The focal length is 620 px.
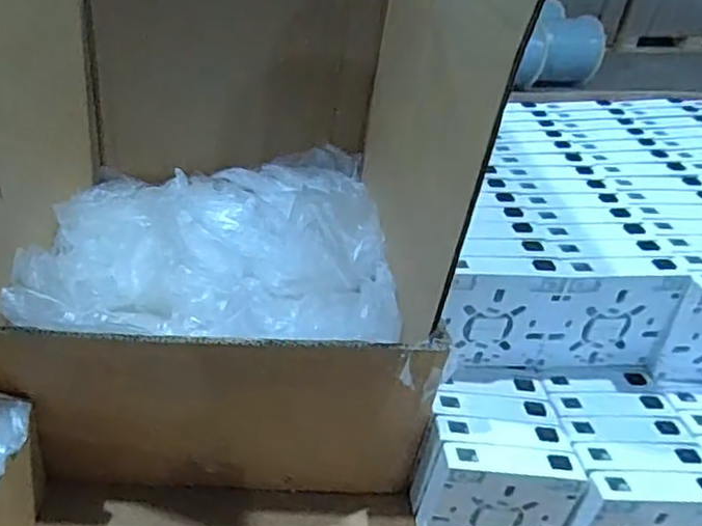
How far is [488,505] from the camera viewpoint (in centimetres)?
44.5

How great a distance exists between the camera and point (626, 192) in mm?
562

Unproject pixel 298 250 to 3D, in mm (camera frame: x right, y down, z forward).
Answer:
(-43, -10, 483)

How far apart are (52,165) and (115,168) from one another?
0.426ft

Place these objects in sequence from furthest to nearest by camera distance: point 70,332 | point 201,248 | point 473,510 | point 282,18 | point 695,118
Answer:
point 695,118 > point 282,18 > point 201,248 > point 473,510 > point 70,332

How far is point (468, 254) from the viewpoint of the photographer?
45.5cm

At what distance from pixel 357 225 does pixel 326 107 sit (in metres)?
0.142

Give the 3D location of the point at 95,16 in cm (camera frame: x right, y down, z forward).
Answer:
(-22.6, -22.0, 50.2)

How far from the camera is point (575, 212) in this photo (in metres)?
0.523

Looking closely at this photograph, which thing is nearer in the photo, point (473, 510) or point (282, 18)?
point (473, 510)

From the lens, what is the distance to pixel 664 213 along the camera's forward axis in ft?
1.785

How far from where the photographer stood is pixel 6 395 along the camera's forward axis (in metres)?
0.369

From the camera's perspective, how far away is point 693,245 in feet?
1.678

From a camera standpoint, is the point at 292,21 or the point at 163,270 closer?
the point at 163,270

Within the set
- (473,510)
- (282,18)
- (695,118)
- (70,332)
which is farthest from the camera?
(695,118)

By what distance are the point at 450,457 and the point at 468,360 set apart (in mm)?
81

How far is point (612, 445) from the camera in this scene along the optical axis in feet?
1.502

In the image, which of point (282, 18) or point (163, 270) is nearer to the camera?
point (163, 270)

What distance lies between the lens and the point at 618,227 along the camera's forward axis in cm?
51.5

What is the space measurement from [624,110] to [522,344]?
0.340 m

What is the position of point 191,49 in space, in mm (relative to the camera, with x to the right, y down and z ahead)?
(-152, -204, 558)

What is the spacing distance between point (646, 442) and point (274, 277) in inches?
10.83

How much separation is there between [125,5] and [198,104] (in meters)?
0.118
